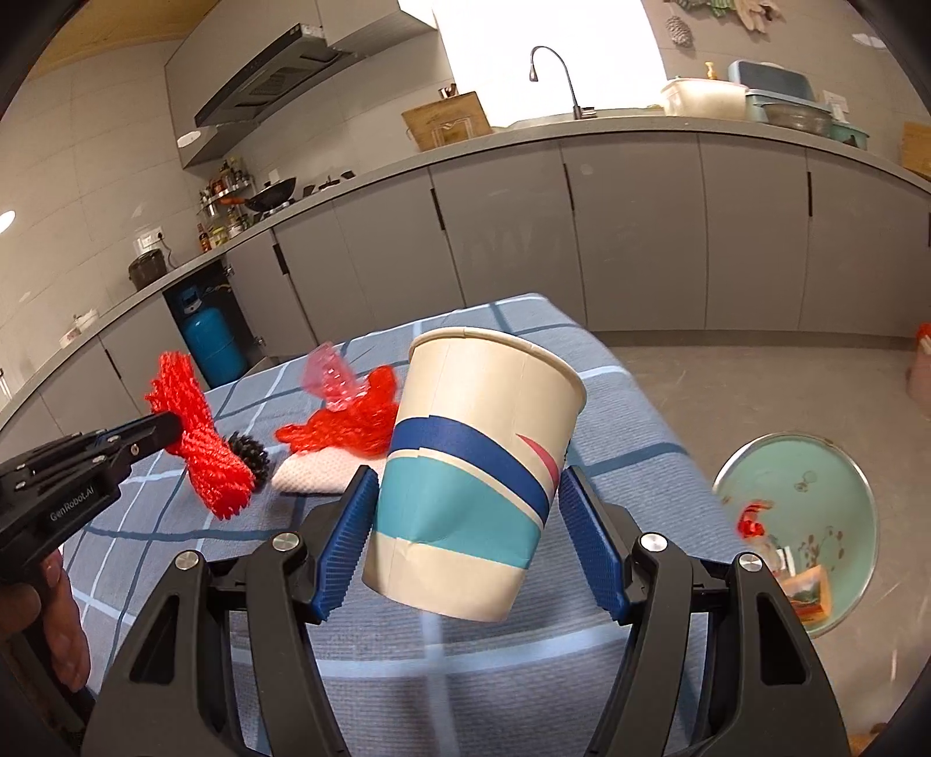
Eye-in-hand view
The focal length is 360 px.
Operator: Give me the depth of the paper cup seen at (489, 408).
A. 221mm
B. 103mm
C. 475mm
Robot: B
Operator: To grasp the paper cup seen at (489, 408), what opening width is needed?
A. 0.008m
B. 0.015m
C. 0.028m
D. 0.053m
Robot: D
